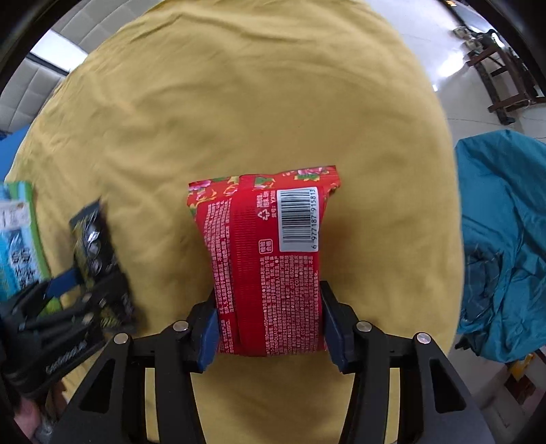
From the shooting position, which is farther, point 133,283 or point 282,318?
point 133,283

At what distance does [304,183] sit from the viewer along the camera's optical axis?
9.1cm

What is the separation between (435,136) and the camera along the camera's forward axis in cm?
9.1

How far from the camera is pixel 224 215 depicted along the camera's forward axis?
0.09m

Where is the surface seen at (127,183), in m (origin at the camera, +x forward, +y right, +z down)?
(0.112, -0.095, -0.032)

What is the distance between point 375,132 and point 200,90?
0.11m

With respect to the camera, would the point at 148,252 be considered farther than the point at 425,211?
Yes

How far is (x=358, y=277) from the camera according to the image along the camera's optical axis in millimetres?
105

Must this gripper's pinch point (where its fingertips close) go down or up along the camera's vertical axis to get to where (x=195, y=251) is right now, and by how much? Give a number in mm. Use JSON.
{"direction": "up", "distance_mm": 25}

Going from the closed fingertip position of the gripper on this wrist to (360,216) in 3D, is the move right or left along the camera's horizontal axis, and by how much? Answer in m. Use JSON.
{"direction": "right", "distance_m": 0.045}

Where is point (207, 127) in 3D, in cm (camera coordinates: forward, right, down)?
(10.4, -3.6, -5.8)

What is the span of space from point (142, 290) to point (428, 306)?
0.20 metres

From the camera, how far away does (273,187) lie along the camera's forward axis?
0.09 metres

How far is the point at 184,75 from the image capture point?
0.10 metres

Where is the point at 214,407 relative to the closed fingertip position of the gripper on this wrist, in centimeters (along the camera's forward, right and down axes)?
(1.1, -5.6, 13.0)

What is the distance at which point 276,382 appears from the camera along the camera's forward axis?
0.409ft

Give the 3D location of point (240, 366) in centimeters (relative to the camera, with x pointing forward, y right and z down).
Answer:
(12.7, -2.3, 9.7)

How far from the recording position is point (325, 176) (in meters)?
0.09

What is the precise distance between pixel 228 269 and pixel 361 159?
0.09 m

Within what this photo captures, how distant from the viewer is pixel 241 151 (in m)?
0.10

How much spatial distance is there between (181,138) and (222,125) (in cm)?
2.6

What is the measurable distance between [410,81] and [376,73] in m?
0.03

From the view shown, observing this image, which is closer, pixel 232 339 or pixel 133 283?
pixel 232 339

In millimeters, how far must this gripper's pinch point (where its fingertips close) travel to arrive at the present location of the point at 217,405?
135

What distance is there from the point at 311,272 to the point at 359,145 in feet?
0.23
